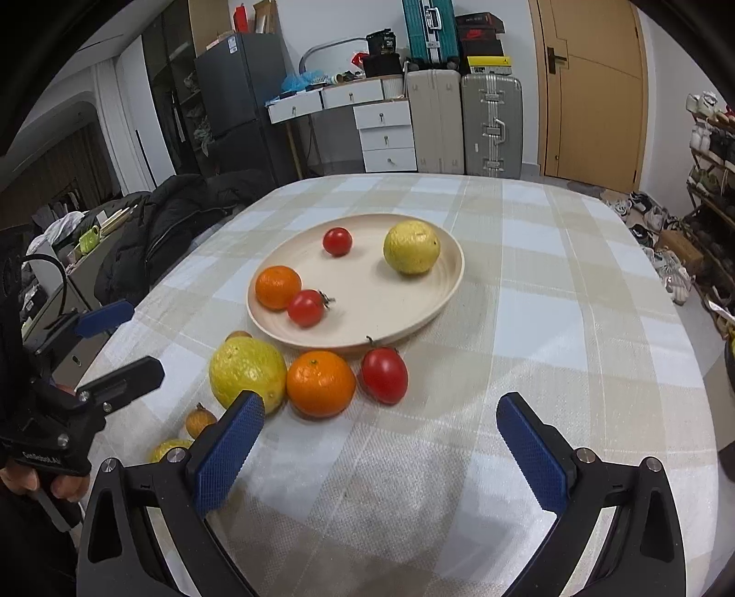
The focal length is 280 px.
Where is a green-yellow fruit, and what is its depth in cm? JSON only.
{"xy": [412, 247], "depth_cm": 24.9}
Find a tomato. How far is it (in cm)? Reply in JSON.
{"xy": [384, 369], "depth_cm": 17.8}
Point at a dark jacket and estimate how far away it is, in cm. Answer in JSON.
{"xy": [187, 204], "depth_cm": 68.8}
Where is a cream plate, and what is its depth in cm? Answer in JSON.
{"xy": [379, 303], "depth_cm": 25.9}
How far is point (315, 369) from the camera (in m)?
0.173
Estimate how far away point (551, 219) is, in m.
0.352
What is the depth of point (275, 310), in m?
0.268
